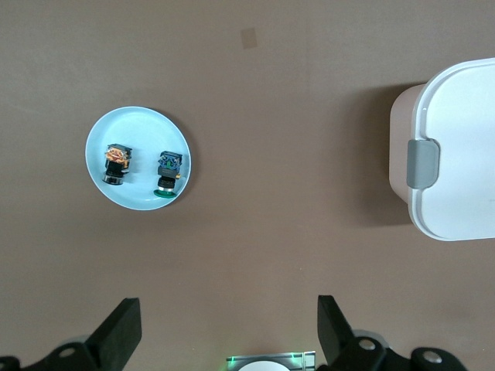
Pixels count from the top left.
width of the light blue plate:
18.3 centimetres.
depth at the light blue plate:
52.1 centimetres.
